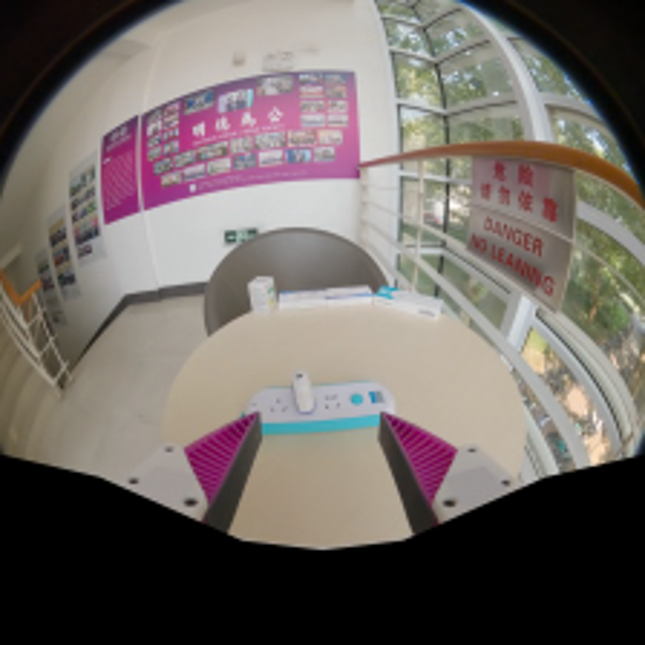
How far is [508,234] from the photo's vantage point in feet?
1.550

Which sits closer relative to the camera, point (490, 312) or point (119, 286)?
point (490, 312)

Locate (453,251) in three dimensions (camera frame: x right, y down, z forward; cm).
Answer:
(140.8, -75.0, 238.4)

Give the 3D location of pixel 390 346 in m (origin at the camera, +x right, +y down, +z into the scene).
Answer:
(0.122, 0.046, 0.446)

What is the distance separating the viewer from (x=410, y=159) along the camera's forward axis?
37.13 inches

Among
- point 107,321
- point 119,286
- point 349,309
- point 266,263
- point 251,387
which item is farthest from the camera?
point 119,286

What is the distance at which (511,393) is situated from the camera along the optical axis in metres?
0.318

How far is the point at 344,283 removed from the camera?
116.7 centimetres

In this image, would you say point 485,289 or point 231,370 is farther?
point 485,289

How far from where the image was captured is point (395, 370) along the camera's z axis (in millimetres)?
393

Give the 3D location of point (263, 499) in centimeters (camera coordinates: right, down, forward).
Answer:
(-6.4, 19.3, 21.6)

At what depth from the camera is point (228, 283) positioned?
1.045 metres

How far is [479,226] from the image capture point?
0.588m

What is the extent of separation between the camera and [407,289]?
127.2cm

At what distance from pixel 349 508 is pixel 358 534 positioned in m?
0.034

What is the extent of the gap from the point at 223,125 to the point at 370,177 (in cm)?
146.7

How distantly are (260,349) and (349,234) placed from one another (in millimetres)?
2073

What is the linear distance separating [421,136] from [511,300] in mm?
1834

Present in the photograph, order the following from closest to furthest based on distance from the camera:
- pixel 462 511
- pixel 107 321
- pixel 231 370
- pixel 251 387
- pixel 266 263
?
pixel 462 511 → pixel 251 387 → pixel 231 370 → pixel 266 263 → pixel 107 321

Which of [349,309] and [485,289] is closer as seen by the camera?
[349,309]

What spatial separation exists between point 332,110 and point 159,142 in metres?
1.700

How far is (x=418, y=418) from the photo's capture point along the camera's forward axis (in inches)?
12.06

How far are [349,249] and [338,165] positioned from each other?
129.9cm
